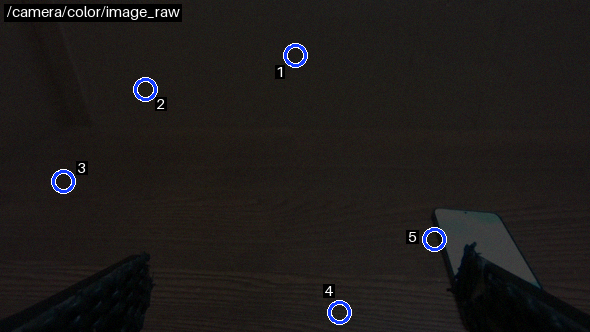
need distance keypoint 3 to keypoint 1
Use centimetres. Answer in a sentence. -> It's about 43.8 cm.
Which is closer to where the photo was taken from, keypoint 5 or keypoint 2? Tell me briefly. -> Should be keypoint 5.
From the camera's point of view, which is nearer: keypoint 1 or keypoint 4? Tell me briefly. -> keypoint 4
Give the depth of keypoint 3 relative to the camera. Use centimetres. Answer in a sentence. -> The depth is 46.5 cm.
